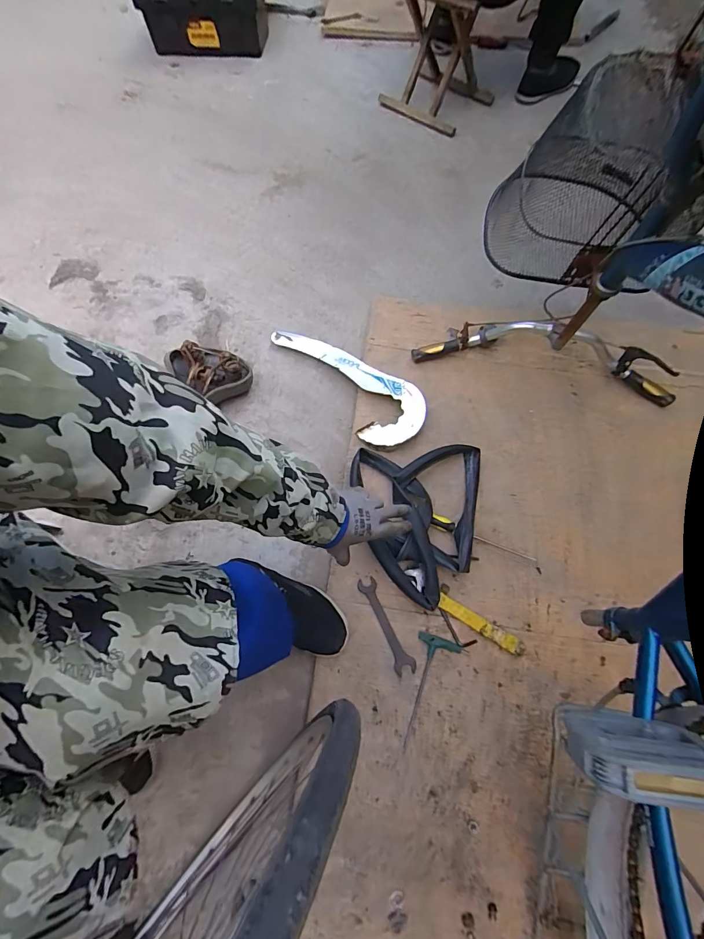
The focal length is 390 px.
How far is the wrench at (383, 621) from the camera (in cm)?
70.8
